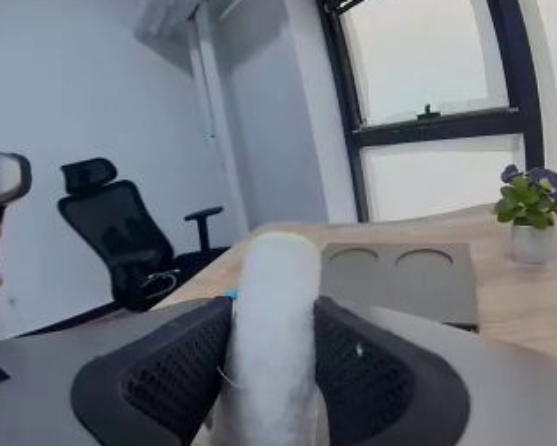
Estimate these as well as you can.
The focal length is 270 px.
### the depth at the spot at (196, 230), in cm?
207.2 centimetres

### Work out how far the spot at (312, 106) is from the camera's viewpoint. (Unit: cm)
125.5 centimetres

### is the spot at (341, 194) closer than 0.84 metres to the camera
no

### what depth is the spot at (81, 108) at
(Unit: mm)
1434 millimetres

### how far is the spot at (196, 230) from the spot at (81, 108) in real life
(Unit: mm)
1239 millimetres

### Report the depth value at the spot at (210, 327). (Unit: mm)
93 millimetres

